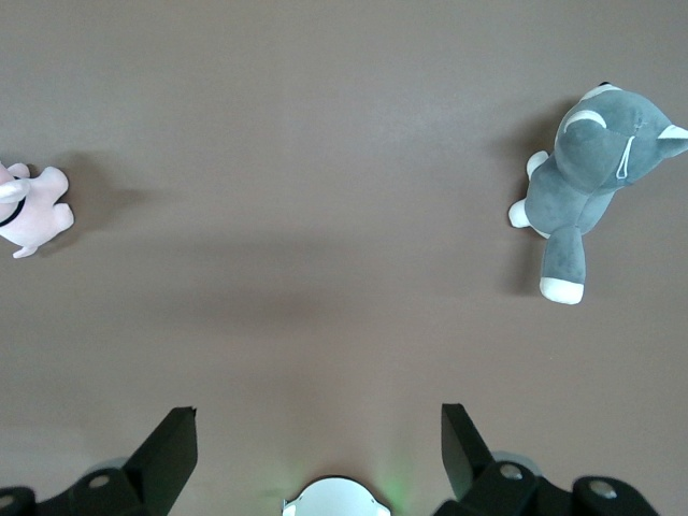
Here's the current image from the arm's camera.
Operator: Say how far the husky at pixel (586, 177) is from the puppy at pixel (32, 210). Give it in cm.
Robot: ~72.9 centimetres
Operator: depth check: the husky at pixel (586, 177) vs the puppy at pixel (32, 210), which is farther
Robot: the puppy
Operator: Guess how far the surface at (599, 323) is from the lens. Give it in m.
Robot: ~0.651 metres
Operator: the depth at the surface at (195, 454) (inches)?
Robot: ~5.9 inches
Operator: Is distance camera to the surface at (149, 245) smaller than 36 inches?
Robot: yep
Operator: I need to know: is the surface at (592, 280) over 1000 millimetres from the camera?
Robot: nope
